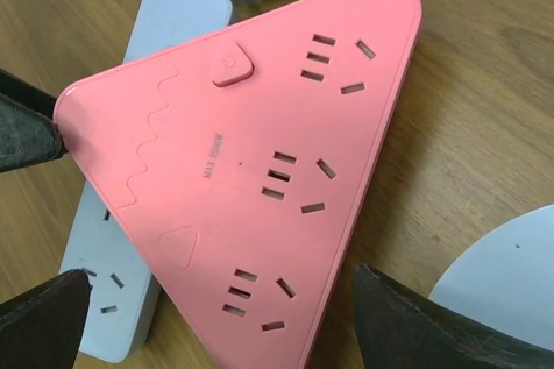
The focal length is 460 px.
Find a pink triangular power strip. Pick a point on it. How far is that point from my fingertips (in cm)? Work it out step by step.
Where the fingertips would meet: at (218, 278), depth: about 14.9 cm
Pink triangular power strip: at (231, 169), depth: about 15.9 cm
Ahead = object depth - fingertip depth = 15.9 - 14.9 = 1.0 cm
Right of the fingertips: about 0.4 cm
Down from the fingertips: about -3.6 cm
Straight-line distance = sqrt(ahead^2 + right^2 + down^2) = sqrt(1.0^2 + 0.4^2 + (-3.6)^2) = 3.8 cm
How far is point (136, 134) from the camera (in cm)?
16.3
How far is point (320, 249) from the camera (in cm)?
15.3
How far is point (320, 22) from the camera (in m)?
0.154
